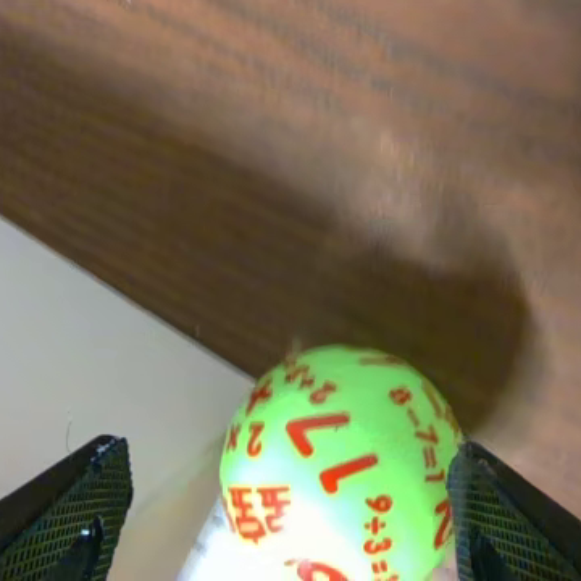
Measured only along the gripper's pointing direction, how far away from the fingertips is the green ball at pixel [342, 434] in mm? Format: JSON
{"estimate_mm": 22}

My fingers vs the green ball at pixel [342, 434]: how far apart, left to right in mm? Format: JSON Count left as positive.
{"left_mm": -13}

